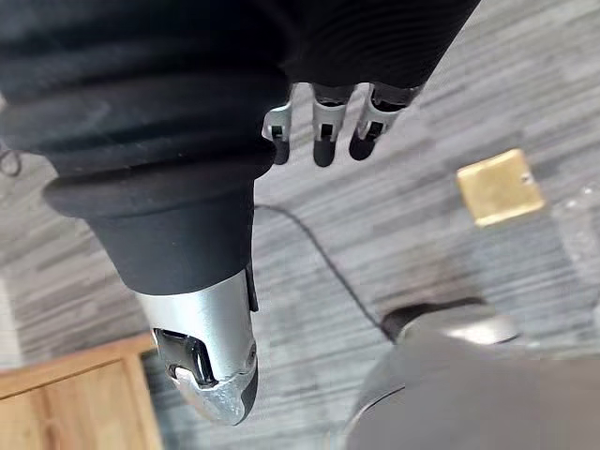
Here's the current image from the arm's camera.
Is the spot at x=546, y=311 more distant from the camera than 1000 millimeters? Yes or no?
no

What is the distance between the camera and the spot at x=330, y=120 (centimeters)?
The spot at x=330, y=120 sits about 13.9 centimeters away.

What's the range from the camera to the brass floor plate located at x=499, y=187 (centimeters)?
The camera is 51.8 centimeters from the brass floor plate located at x=499, y=187.

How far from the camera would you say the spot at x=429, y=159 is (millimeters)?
Roughly 567 millimeters from the viewpoint.

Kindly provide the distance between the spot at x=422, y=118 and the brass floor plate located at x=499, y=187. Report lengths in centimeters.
Around 19.7 centimeters, point to point.

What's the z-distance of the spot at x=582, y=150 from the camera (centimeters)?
It's roughly 49.2 centimeters from the lens.

